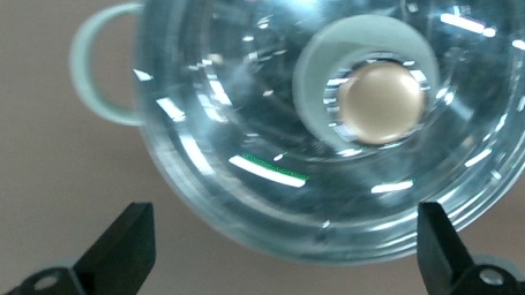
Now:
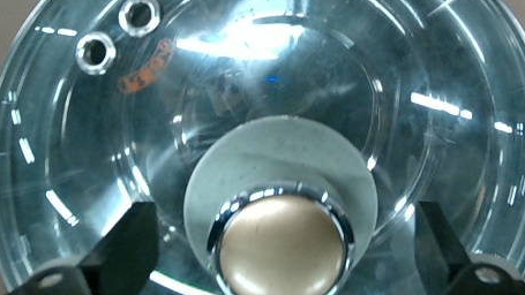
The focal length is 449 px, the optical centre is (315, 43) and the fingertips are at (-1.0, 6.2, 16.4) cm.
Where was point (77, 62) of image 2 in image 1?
out of view
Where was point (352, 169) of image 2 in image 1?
[419, 51]
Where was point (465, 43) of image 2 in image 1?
out of view
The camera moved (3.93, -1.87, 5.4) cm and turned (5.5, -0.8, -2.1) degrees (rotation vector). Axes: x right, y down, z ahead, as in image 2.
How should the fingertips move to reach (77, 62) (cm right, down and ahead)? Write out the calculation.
In image 1: out of view, so can't triangulate
Estimated depth ≈ 17.7 cm
Right of the camera = (x - centre x) × depth / focal length = (77 - 315) × 17.7 / 449 = -9.4 cm
Down from the camera = (y - centre y) × depth / focal length = (62 - 43) × 17.7 / 449 = 0.7 cm
Offset = (right, down, depth) - fingertips = (-9.4, 0.7, 17.7) - (-1.0, 6.2, 16.4) = (-8.4, -5.5, 1.3) cm
Between the fingers? no
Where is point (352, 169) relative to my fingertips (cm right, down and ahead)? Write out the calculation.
In image 1: (419, 51)
Lens distortion: small
With the camera's turn undone = (419, 51) rotated by (-5.5, 0.8, 2.1) degrees = (425, 98)
Shift in x = 425 - 352 = 73 px
Pixels from centre = 425 - 315 = 110 px
Depth = (focal length × move right - pixels from centre × move ahead) / shift = (449 × 3.93 - 110 × 5.4) / 73 = (1764.57 - 594) / 73 = 1170.57 / 73 = 16.0 cm
Right of the camera = (x - centre x) × depth / focal length = (352 - 315) × 16.0 / 449 = 1.3 cm
Down from the camera = (y - centre y) × depth / focal length = (169 - 43) × 16.0 / 449 = 4.5 cm
Offset = (right, down, depth) - fingertips = (1.3, 4.5, 16.0) - (-1.0, 6.2, 16.4) = (2.3, -1.7, -0.4) cm
Between the fingers? maybe
